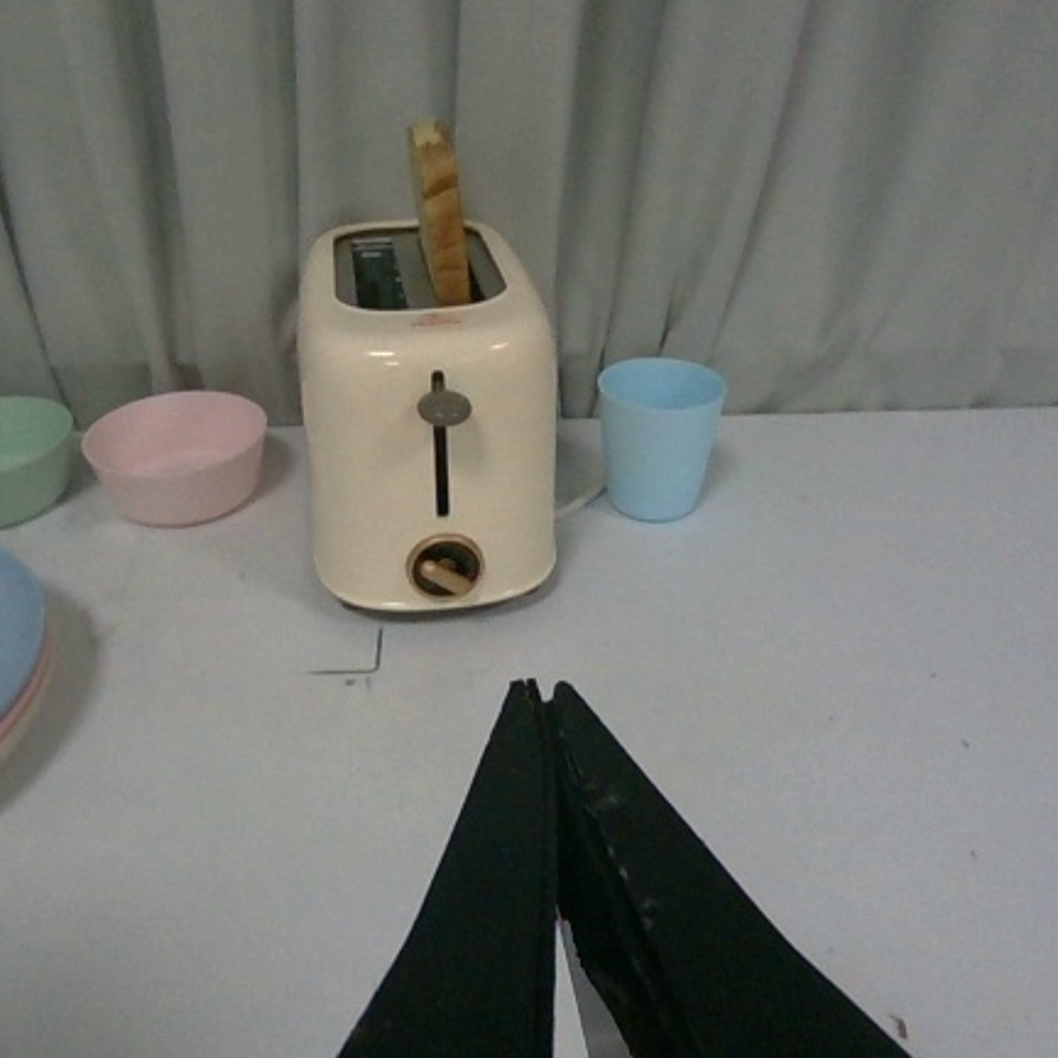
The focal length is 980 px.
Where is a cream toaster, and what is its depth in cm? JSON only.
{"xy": [429, 397], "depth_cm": 44.9}
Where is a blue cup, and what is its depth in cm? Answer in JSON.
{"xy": [662, 456], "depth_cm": 58.9}
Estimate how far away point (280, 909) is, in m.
0.38
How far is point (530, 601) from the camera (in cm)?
54.6
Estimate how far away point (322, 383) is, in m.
0.47
